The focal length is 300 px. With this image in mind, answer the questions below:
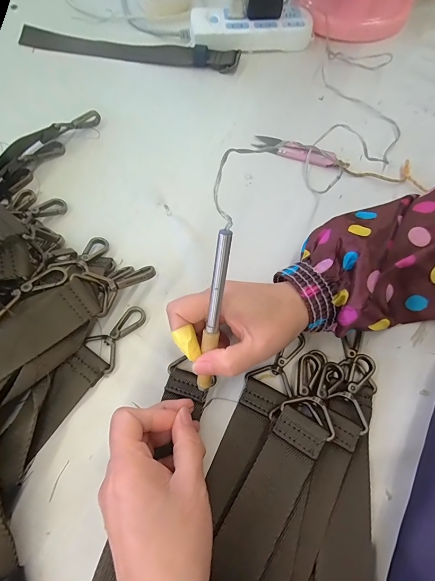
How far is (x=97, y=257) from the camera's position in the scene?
0.997 feet

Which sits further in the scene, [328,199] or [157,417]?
[328,199]

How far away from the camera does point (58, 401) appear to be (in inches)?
9.95

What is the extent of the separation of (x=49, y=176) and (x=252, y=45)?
1.196 feet

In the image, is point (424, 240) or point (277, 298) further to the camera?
point (424, 240)

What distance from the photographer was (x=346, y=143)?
371 mm

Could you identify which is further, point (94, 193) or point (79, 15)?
point (79, 15)

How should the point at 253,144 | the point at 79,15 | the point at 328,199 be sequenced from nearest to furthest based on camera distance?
the point at 328,199 → the point at 253,144 → the point at 79,15

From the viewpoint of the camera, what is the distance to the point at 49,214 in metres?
0.322

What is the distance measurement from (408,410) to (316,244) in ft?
0.514

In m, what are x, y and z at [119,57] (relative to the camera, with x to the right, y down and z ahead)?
(-0.148, -0.351, 0.452)

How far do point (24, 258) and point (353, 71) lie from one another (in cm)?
49.9

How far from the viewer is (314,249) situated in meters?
0.259

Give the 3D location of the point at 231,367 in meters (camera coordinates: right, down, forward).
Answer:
(0.010, 0.053, 0.205)

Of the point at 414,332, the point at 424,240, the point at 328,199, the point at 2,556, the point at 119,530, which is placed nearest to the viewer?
the point at 119,530

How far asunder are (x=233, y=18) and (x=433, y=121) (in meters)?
0.325

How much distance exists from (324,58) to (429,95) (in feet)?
0.512

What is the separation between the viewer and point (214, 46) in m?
0.448

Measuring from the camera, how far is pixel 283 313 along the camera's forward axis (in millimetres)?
224

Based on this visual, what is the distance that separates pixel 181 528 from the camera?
0.544ft

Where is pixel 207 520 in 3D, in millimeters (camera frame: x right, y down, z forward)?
(-6, 137, 179)

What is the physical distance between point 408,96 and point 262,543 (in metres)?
0.557

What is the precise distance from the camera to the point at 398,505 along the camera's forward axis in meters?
0.218
